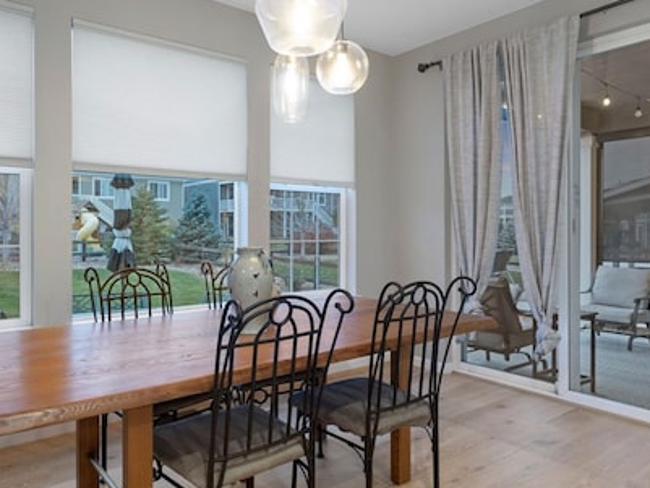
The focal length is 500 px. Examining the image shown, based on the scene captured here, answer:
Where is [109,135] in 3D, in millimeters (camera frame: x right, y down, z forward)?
(-1382, -695, 3077)

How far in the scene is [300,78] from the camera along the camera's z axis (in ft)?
8.07

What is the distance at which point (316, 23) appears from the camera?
6.40 feet

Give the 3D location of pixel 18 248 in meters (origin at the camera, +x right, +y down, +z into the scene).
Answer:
(-1.82, 0.03, 2.81)

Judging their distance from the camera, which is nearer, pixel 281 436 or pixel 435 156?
pixel 281 436

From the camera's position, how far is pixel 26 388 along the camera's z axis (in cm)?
135

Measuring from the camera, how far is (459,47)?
426 centimetres

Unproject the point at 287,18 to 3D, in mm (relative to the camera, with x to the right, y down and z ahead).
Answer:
(-150, -875, 1924)

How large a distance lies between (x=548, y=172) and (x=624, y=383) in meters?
1.54

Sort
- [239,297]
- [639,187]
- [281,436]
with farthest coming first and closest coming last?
1. [639,187]
2. [239,297]
3. [281,436]

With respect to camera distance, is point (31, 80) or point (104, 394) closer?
point (104, 394)

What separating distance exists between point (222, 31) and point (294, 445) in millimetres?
2959

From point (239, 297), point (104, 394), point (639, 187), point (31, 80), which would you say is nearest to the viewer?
point (104, 394)

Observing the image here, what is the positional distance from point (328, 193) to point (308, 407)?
2.81m

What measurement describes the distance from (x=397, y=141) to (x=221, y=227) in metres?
2.01

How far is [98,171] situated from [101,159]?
0.08 metres

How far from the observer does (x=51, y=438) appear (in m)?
2.82

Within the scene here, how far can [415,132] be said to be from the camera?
4633 mm

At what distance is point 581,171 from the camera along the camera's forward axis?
12.1 feet

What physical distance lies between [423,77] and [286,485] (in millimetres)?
3557

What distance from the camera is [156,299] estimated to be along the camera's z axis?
3.44m

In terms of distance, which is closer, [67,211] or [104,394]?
[104,394]

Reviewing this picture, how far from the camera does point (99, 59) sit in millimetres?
3035
